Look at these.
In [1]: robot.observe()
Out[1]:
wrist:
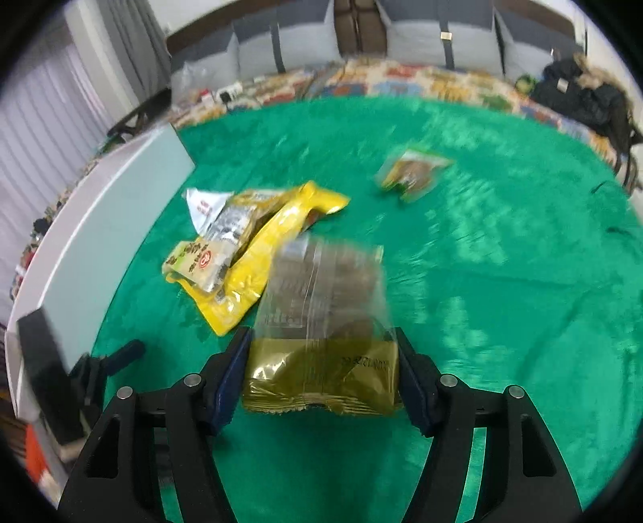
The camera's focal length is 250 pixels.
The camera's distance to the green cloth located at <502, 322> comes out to 146 millimeters.
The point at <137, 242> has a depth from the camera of 287 millimeters.
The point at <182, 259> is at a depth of 198 millimeters.
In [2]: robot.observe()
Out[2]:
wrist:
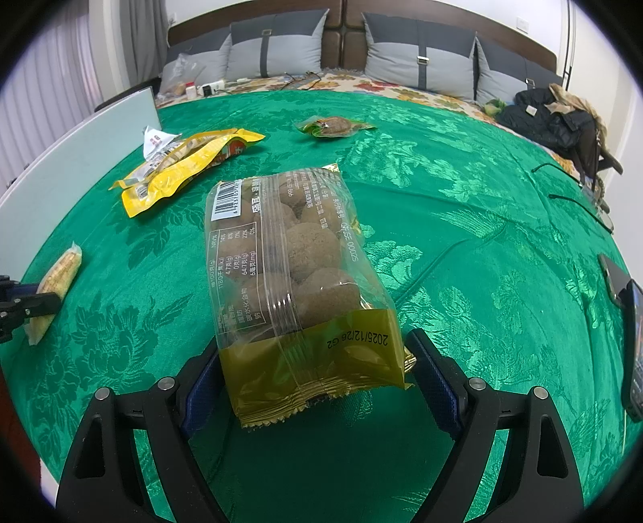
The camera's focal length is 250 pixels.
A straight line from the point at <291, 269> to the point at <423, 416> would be 89 millimeters long.
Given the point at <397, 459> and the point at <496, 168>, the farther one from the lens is the point at <496, 168>.
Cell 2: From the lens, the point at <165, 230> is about 172 millimeters away.
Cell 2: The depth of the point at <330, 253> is 85 millimeters.
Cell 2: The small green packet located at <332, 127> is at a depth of 244 millimeters.
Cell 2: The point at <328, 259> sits 83 millimeters from the camera.
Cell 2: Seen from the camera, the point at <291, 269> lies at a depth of 82 millimeters.
